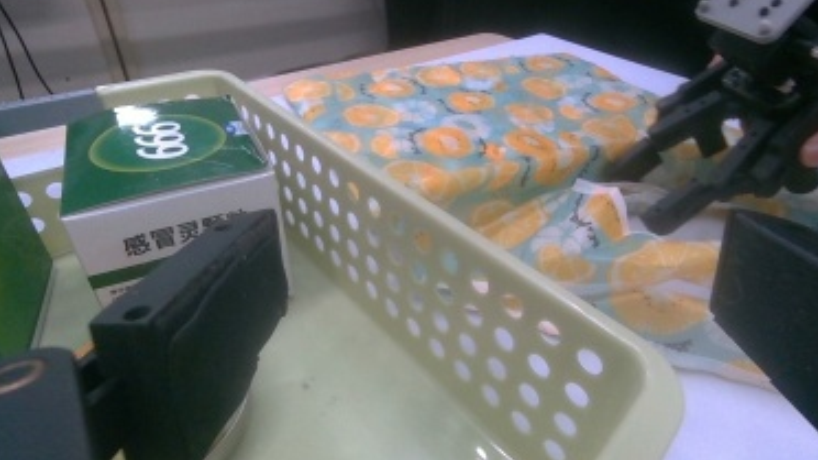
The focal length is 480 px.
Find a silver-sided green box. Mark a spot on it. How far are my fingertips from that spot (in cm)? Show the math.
Where the fingertips would meet: pixel (489, 230), depth ~ 11.4 cm
Silver-sided green box: pixel (168, 170), depth ~ 19.4 cm
Ahead = object depth - fingertip depth = 19.4 - 11.4 = 8.0 cm
Right of the fingertips ~ -12.4 cm
Down from the fingertips ~ -1.9 cm
Straight-line distance = sqrt(ahead**2 + right**2 + down**2) = sqrt(8.0**2 + (-12.4)**2 + (-1.9)**2) = 14.9 cm
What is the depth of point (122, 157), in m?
0.199
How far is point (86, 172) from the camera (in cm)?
19.0
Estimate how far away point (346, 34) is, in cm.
176.7
